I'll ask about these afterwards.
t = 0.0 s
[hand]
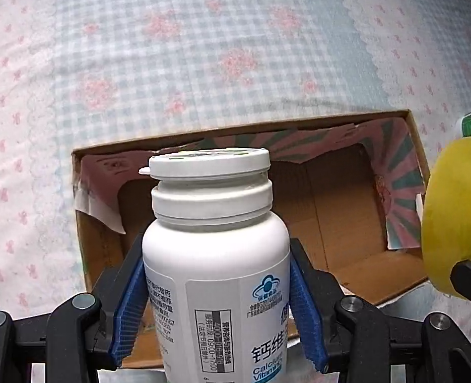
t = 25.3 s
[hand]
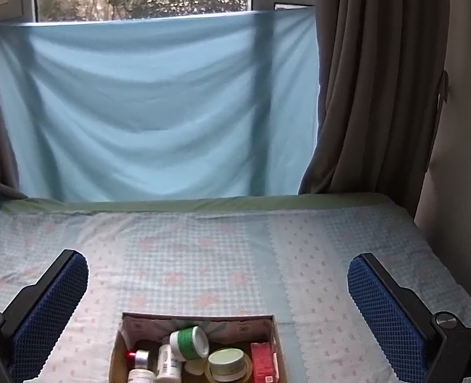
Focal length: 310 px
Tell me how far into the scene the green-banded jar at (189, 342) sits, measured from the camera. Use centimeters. 54.3 cm
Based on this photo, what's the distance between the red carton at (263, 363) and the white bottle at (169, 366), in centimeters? 18.5 cm
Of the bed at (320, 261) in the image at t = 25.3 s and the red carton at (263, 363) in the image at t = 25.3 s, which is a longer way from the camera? The bed
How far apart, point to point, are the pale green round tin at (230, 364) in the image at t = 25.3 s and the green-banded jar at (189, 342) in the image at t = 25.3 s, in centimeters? 9.0 cm
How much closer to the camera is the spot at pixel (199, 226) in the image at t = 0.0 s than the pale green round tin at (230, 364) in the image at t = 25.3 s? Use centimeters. 42.6 cm
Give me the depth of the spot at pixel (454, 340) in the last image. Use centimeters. 6.2 cm
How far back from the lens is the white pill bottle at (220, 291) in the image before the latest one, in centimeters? 8.1 cm
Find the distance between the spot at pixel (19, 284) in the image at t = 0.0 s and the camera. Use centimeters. 27.1 cm
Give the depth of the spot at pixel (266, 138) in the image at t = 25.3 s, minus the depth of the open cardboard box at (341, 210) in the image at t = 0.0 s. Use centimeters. 87.0 cm
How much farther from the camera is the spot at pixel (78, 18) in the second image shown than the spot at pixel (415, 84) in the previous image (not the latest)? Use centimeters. 52.0 cm
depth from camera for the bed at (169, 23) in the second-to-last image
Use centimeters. 34.1 cm
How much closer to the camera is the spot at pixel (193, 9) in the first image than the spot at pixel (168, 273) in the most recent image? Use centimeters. 44.3 cm
